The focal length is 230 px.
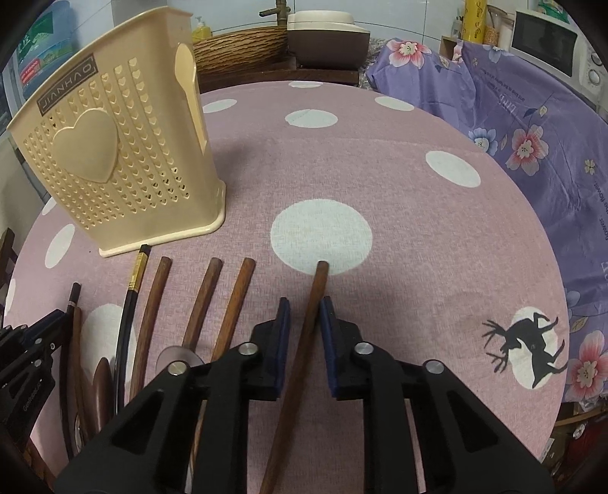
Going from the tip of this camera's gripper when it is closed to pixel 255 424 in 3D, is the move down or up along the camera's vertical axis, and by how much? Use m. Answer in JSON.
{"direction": "down", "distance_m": 0.055}

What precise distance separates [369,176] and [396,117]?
17.6 cm

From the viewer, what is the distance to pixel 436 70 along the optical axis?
447mm

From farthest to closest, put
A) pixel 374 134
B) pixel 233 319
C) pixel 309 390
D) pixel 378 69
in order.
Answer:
pixel 378 69 > pixel 374 134 > pixel 233 319 > pixel 309 390

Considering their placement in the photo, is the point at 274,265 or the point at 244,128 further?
the point at 244,128

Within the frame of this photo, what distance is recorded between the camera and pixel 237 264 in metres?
0.151

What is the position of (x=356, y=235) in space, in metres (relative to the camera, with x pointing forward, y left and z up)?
(0.163, -0.037, 0.007)

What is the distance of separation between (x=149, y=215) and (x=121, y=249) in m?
0.054

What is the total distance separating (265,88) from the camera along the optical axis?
15.49 inches

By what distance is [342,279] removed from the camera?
0.142 m

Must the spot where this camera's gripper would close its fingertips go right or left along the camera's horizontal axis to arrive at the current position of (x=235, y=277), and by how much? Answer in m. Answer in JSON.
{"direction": "left", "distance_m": 0.045}

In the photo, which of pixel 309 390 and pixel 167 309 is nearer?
pixel 309 390

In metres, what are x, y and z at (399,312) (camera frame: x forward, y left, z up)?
(0.127, -0.057, -0.040)

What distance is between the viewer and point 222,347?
0.373 ft

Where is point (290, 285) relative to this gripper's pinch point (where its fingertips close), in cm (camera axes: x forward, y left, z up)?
(1.1, 1.0, 1.2)

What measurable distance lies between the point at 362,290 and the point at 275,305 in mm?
53

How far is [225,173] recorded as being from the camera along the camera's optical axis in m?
0.214

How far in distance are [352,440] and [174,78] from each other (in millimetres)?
203

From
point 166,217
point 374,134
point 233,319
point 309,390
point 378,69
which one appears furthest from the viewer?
point 378,69

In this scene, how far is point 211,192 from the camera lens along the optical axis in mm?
155

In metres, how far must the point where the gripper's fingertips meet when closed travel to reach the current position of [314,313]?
0.005

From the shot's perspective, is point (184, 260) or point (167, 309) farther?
point (184, 260)

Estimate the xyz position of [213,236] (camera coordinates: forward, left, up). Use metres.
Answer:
(0.166, 0.068, 0.007)

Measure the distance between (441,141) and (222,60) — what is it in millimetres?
653

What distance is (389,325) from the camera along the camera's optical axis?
123 mm

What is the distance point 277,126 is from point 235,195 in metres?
0.138

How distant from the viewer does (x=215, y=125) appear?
292 millimetres
